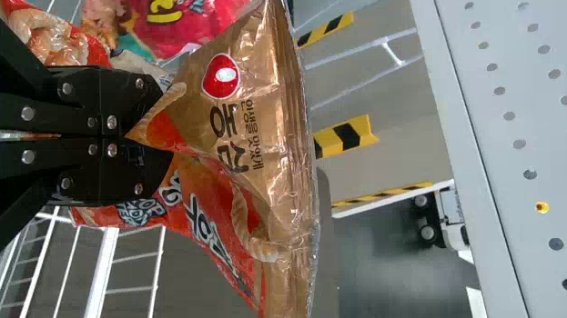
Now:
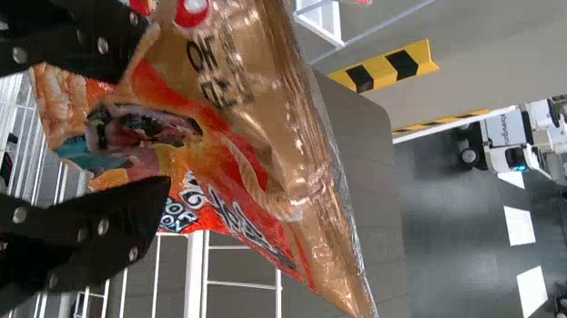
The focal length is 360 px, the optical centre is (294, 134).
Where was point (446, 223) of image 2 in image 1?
[406, 301]
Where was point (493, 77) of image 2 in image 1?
[428, 151]
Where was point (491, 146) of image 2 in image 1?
[448, 223]
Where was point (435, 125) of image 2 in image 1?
[385, 197]
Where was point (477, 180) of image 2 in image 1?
[437, 258]
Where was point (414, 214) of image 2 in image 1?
[372, 291]
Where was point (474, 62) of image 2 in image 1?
[408, 136]
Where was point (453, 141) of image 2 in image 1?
[412, 217]
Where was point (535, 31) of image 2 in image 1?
hidden
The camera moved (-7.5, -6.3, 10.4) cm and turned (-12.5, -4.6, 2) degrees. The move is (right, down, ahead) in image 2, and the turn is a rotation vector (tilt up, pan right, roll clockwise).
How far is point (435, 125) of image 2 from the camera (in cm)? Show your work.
Same point in image 1: (385, 197)
Lens distortion: small
Without the rotation = (385, 197) rotated by (12.5, 4.6, -2) degrees = (416, 115)
Parallax in x = 416 - 435 = -19 px
Pixels from centre = 416 - 294 = 122 px
Depth = (focal length * move right - pixels from centre * move ahead) / parallax = (360 * (-7.5) - 122 * 10.4) / (-19) = (-2700 - 1268.8) / (-19) = -3968.8 / (-19) = 208.9 cm
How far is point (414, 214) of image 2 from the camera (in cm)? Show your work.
Same point in image 1: (372, 291)
Lens distortion: small
Without the rotation = (372, 291) rotated by (12.5, 4.6, -2) degrees = (401, 203)
Parallax in x = 401 - 414 = -13 px
Pixels from centre = 401 - 294 = 107 px
Depth = (focal length * move right - pixels from centre * move ahead) / parallax = (360 * (-7.5) - 107 * 10.4) / (-13) = (-2700 - 1112.8) / (-13) = -3812.8 / (-13) = 293.3 cm
